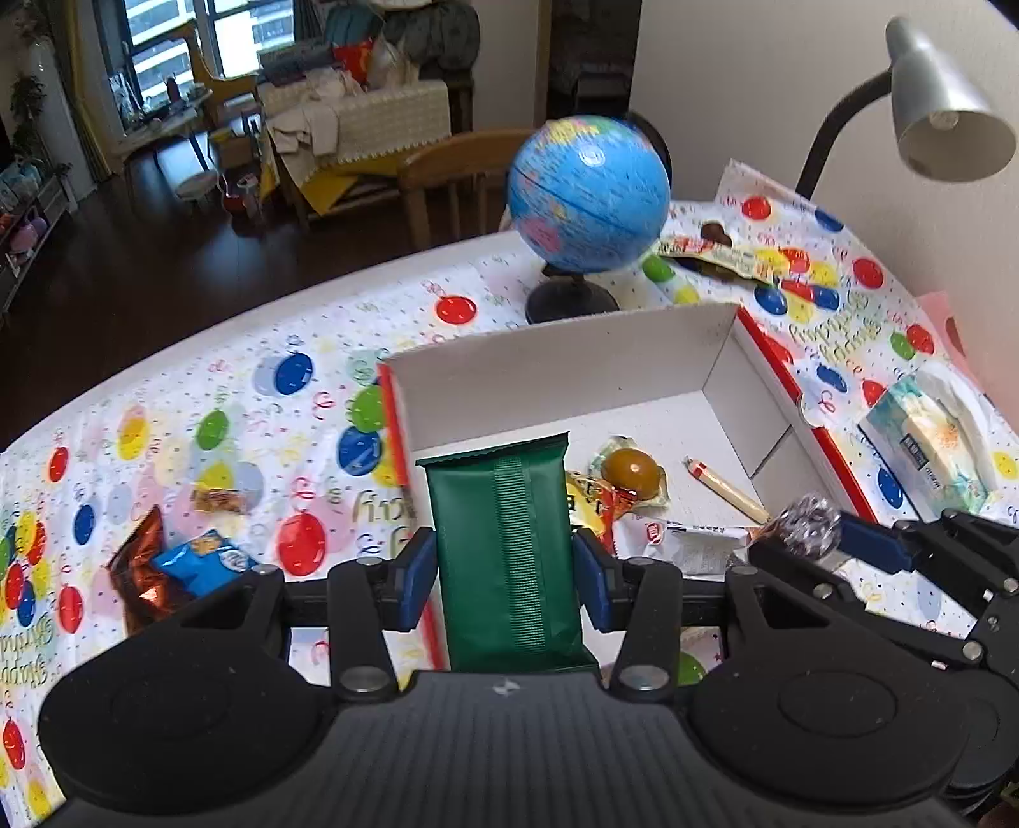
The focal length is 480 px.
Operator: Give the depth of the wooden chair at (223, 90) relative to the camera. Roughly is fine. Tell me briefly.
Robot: Around 273 centimetres.
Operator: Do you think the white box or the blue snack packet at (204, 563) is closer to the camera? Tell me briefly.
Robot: That's the blue snack packet.
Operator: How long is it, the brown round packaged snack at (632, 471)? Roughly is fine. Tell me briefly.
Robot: I make the brown round packaged snack at (632, 471) about 4 centimetres.
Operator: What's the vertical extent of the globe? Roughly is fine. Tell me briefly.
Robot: I'd say 19 centimetres.
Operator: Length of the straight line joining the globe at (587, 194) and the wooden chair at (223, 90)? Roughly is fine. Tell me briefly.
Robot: Best guess: 432 centimetres.
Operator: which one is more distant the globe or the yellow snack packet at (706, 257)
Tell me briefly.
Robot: The yellow snack packet is more distant.
